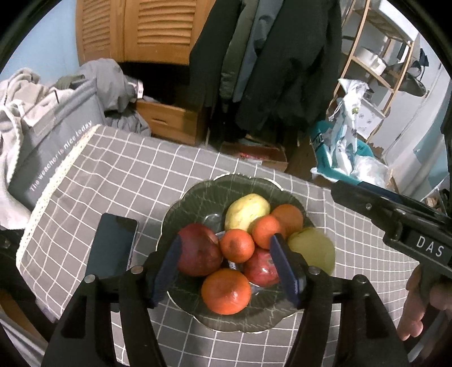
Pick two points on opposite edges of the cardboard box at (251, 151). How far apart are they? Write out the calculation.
True size ≈ 29.9 cm
Edge pixels: (222, 143), (287, 161)
Size in the image = √((287 − 222)² + (161 − 143)²) = 67 px
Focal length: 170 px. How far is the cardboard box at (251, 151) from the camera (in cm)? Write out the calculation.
Depth = focal length × true size / size in the image = 170 × 29.9 / 67 = 75.9 cm
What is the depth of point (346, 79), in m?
0.326
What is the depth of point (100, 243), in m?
0.220
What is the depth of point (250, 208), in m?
0.247
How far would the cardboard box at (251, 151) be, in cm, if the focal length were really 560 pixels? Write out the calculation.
Depth = focal length × true size / size in the image = 560 × 29.9 / 67 = 249.9 cm
